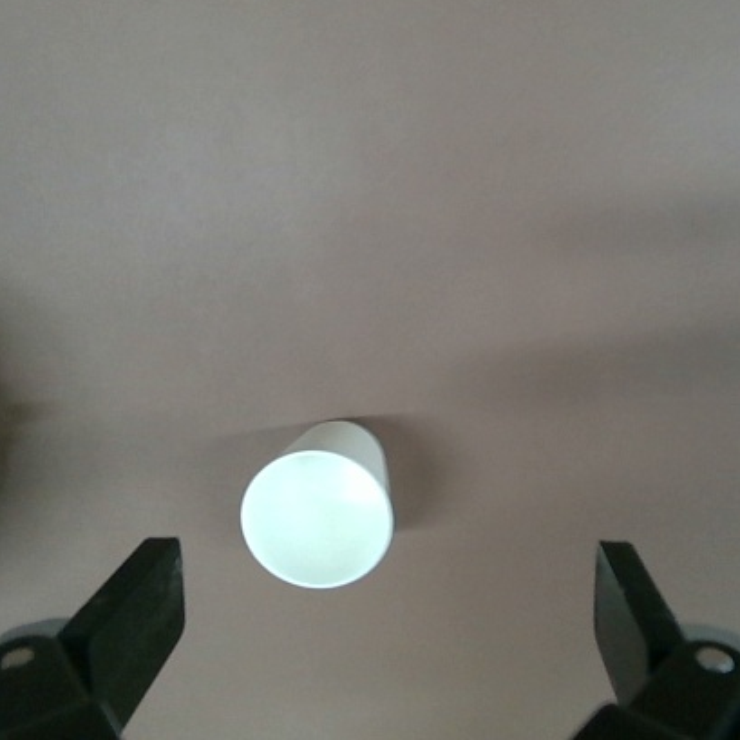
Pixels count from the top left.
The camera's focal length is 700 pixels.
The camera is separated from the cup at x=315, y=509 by 363 millimeters.
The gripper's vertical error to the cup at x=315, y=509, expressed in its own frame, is 56 millimeters down.
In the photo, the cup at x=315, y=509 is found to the left of the gripper.
